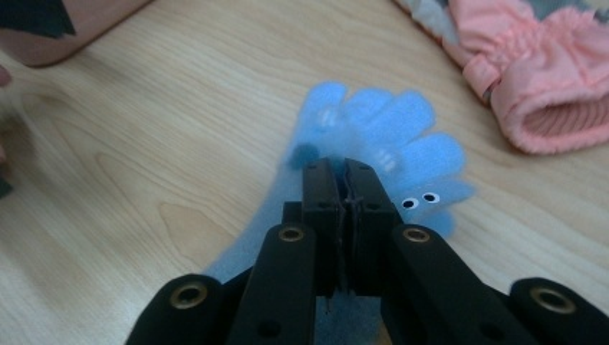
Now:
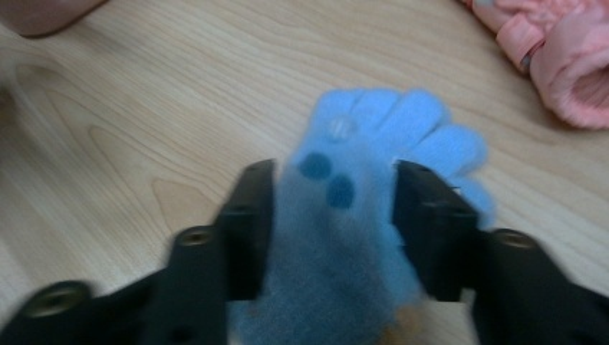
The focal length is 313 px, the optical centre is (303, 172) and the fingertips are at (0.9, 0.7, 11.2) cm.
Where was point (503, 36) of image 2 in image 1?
[468, 72]
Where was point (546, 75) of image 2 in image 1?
[502, 109]
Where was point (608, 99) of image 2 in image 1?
[552, 130]
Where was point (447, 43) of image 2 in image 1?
[421, 75]
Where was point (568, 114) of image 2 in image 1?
[520, 143]
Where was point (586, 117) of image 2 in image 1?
[535, 145]
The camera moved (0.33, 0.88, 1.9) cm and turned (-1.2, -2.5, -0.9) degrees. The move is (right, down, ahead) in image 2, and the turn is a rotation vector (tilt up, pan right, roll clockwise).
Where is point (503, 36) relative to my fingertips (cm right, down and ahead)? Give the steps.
In image 1: (468, 72)
Lens distortion: small
Without the rotation = (468, 72) rotated by (1.2, 2.5, 0.9) degrees = (489, 65)
Parallax in y = 65 - 36 = 29 px
Pixels from centre = 65 - 172 = -107 px
Depth = (focal length × move down - pixels from centre × move ahead) / parallax = (313 × 0.88 - (-107) × 1.9) / 29 = (275.44 - (-203.3)) / 29 = 478.74 / 29 = 16.5 cm
Right of the camera = (x - centre x) × depth / focal length = (503 - 303) × 16.5 / 313 = 10.5 cm
Down from the camera = (y - centre y) × depth / focal length = (36 - 172) × 16.5 / 313 = -7.2 cm
From the fingertips = (right, down, depth) - fingertips = (10.5, -7.2, 16.5) - (0.9, 0.7, 11.2) = (9.6, -7.9, 5.3) cm
Between the fingers? no
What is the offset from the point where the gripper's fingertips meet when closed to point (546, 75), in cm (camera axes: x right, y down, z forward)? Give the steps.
In image 1: (502, 109)
Lens distortion: small
Without the rotation = (502, 109) rotated by (1.2, 2.5, 0.9) degrees = (524, 104)
Parallax in y = 104 - 75 = 29 px
Pixels from centre = 104 - 172 = -68 px
Depth = (focal length × move down - pixels from centre × move ahead) / parallax = (313 × 0.88 - (-68) × 1.9) / 29 = (275.44 - (-129.2)) / 29 = 404.64 / 29 = 14.0 cm
Right of the camera = (x - centre x) × depth / focal length = (546 - 303) × 14.0 / 313 = 10.9 cm
Down from the camera = (y - centre y) × depth / focal length = (75 - 172) × 14.0 / 313 = -4.3 cm
From the fingertips = (right, down, depth) - fingertips = (10.9, -4.3, 14.0) - (0.9, 0.7, 11.2) = (10.0, -5.0, 2.8) cm
Between the fingers? no
